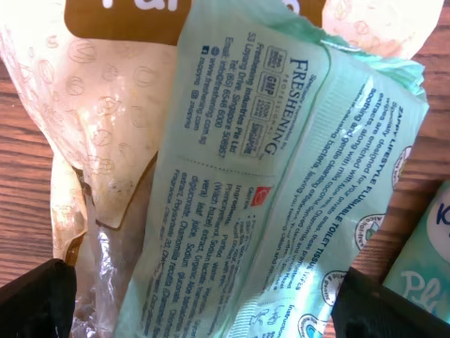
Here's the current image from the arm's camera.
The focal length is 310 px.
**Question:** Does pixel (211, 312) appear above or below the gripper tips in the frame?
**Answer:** Below.

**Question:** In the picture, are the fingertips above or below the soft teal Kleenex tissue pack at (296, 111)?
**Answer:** Below.

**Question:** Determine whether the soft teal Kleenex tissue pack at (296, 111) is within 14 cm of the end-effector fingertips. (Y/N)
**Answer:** Y.

